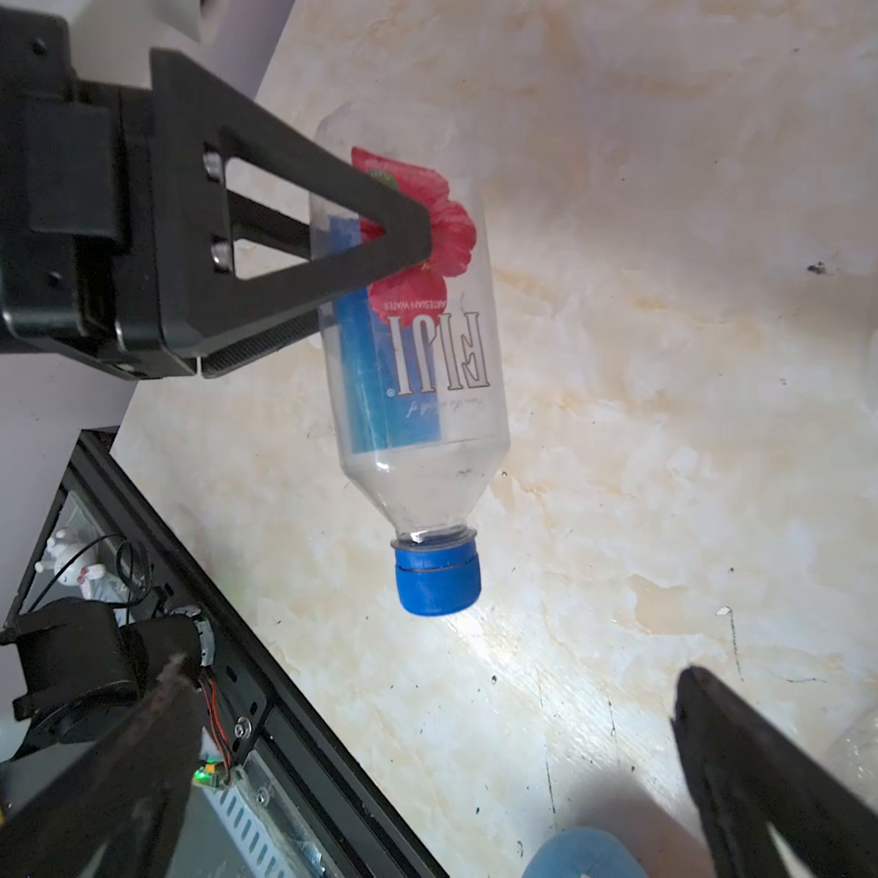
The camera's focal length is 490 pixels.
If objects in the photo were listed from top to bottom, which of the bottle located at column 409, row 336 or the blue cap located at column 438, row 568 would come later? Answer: The blue cap.
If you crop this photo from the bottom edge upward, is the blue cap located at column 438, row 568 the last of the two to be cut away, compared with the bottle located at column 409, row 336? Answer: No.
